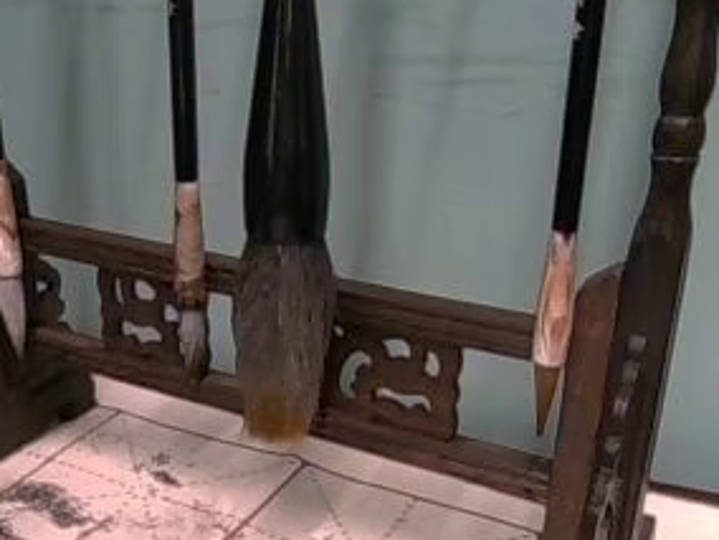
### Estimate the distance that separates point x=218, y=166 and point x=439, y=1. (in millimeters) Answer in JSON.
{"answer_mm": 123}

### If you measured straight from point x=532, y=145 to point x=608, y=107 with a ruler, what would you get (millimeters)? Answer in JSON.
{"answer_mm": 30}

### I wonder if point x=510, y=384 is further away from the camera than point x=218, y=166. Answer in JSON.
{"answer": false}

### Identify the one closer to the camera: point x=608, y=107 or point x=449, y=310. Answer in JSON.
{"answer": "point x=449, y=310"}

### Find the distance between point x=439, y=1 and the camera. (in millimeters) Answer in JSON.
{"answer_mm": 394}

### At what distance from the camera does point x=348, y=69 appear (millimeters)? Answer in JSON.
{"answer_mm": 415}

